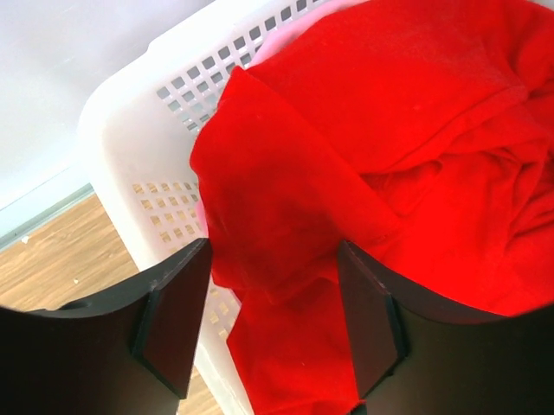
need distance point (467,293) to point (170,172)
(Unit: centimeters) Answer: 17.4 centimeters
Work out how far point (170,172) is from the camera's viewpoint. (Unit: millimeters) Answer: 207 millimeters
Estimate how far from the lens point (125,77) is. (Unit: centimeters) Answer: 18.0 centimeters
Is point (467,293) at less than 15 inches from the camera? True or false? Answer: true
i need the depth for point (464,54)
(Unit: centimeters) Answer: 16.2 centimeters
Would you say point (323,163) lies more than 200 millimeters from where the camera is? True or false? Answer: false
